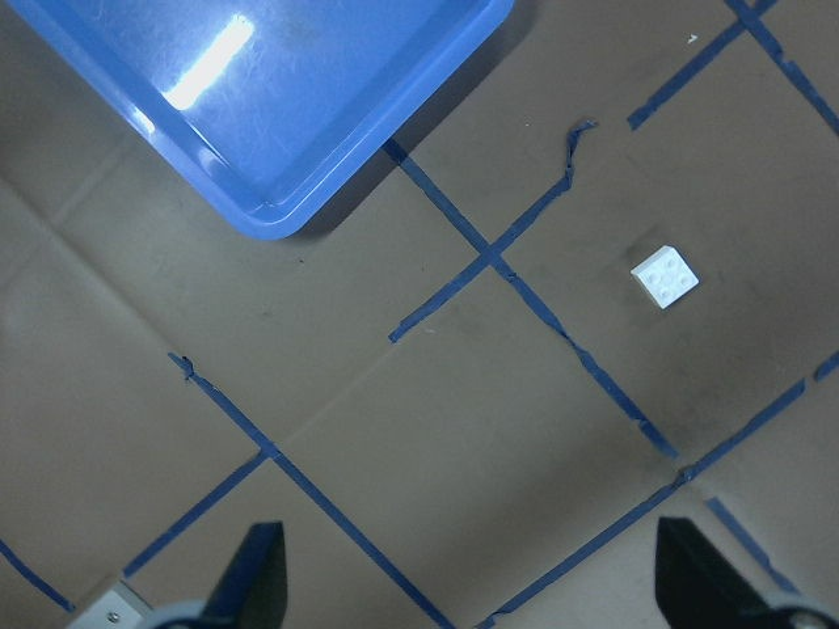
The blue tray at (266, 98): lateral and vertical shift needed to align the TCP (mm)? Number only. Use signs: + is right and up.
Answer: [-128, +184]
What distance separates the blue tray from the camera (mm)? Number only.
Answer: 450
